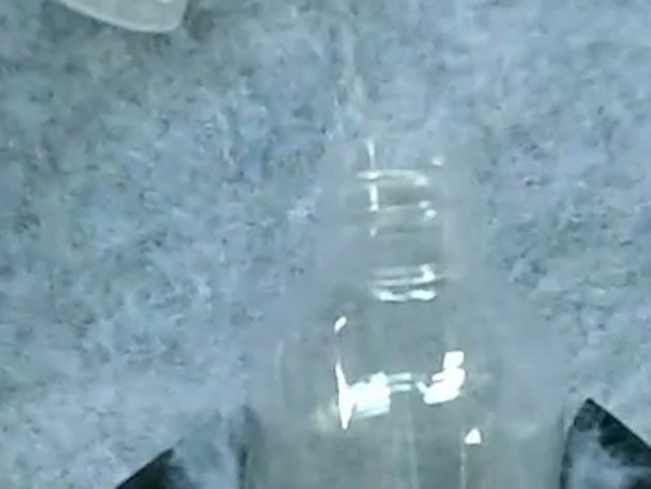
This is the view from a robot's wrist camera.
Need depth of the spot at pixel (257, 341) from the camera. (Unit: inches) Answer in JSON. -> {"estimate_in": 5.0}
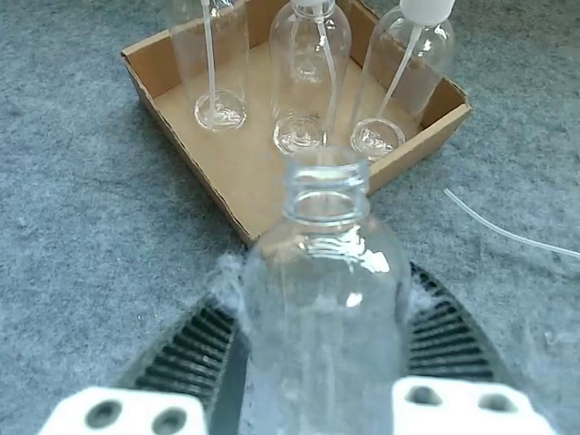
Need depth of the spot at pixel (381, 98) from the camera. (Unit: inches) Answer in JSON. -> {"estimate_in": 8.6}
